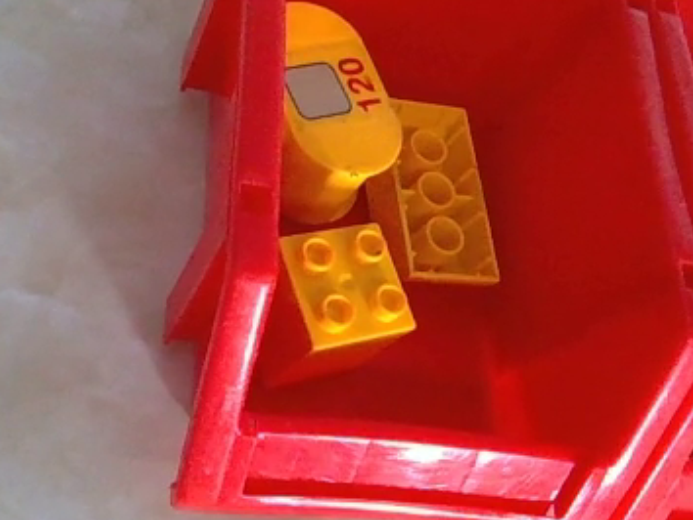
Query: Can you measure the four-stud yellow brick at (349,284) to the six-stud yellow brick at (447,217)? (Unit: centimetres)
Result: roughly 6.6 centimeters
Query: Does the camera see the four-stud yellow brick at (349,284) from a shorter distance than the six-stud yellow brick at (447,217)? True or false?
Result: true
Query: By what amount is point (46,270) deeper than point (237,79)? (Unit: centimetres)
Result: roughly 3.8 centimeters
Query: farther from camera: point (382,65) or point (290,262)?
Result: point (382,65)
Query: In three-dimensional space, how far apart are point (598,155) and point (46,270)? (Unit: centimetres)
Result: roughly 16.3 centimeters
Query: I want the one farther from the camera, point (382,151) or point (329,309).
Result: point (382,151)
